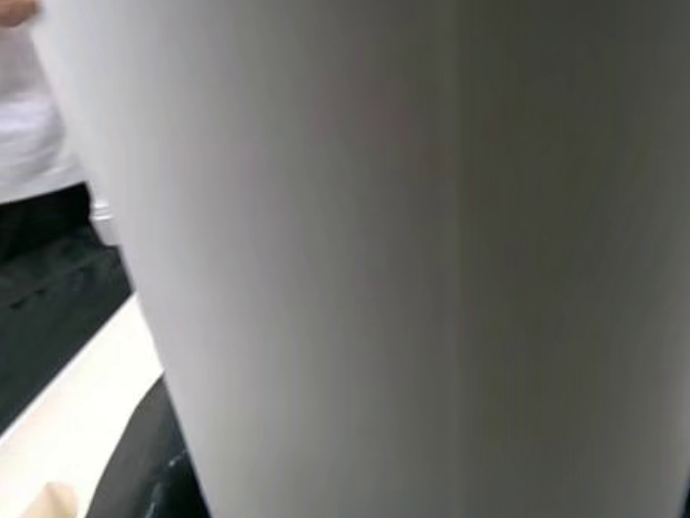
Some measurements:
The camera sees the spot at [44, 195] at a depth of 867 mm.
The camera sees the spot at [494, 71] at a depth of 39 mm.
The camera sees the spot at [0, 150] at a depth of 839 mm.
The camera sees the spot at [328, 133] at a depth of 42 mm.
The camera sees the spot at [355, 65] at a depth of 39 mm.
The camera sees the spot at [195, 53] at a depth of 41 mm.
